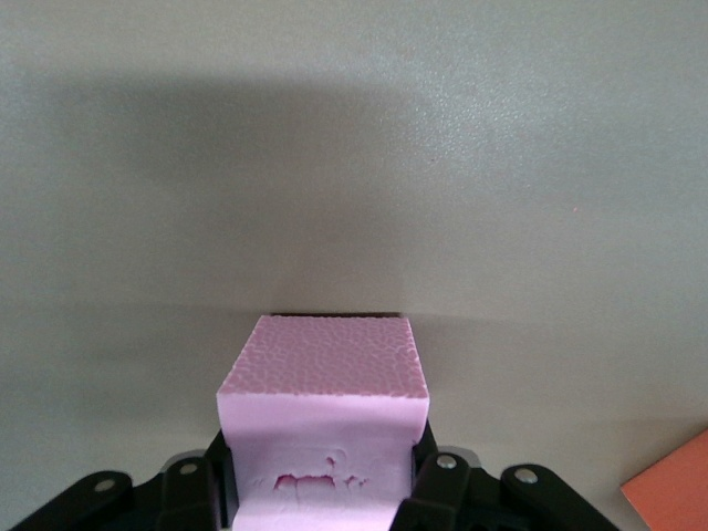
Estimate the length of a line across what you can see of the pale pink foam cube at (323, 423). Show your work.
Real span: about 5.7 cm
Edge pixels: (220, 423), (425, 423)
Span in the image = 425 - 220 = 205 px
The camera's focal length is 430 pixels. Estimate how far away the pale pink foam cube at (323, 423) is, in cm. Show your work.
Distance = focal length * real span / span in the image = 430 * 5.7 / 205 = 12.0 cm
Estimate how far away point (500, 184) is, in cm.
16.5
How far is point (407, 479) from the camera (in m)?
0.12
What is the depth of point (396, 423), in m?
0.12
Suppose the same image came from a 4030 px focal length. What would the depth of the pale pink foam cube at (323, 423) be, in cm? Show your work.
Distance = focal length * real span / span in the image = 4030 * 5.7 / 205 = 112.1 cm
